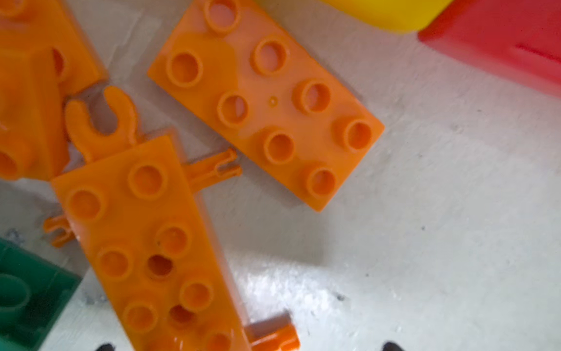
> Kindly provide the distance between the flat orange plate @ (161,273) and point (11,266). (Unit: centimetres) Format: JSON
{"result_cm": 4.8}
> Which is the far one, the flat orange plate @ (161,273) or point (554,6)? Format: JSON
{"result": "flat orange plate @ (161,273)"}
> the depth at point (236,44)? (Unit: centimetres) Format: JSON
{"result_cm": 8.9}
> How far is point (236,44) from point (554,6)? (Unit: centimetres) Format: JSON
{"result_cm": 6.7}
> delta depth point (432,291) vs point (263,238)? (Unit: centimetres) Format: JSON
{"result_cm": 2.2}
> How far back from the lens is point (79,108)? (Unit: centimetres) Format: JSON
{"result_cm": 8.0}
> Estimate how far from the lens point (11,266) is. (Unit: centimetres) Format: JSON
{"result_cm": 9.2}
